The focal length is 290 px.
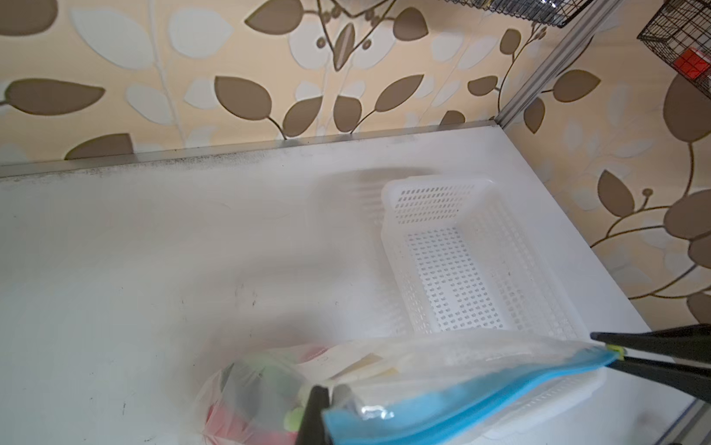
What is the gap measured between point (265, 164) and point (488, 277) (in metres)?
0.47

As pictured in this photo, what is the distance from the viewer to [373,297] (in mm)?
483

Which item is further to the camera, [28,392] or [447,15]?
[447,15]

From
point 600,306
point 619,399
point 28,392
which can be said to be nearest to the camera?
point 28,392

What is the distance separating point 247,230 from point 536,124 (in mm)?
840

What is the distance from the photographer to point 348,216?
0.55 m

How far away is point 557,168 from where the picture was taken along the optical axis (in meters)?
0.85

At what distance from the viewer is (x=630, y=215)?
73.2cm

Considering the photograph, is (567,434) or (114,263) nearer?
(114,263)

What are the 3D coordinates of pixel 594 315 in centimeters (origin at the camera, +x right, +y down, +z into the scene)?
(49.1, 18.1, 63.7)

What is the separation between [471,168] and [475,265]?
262 millimetres

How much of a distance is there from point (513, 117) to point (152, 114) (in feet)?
3.02

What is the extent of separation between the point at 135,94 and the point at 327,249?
365 mm

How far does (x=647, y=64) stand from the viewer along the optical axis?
67.4cm

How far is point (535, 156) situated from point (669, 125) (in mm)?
263

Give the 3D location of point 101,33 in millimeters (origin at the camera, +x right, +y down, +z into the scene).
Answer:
(-314, -217, 340)

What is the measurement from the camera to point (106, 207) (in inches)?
16.04

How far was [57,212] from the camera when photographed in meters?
0.38

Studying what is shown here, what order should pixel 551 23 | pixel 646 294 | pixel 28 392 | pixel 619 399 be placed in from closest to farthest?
pixel 28 392 → pixel 551 23 → pixel 619 399 → pixel 646 294

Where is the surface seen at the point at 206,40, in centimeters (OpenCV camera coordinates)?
(-21.0, -23.7, 40.1)

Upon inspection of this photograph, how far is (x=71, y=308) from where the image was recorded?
0.33 m

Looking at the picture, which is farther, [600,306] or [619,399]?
[600,306]

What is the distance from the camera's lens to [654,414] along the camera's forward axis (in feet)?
1.85
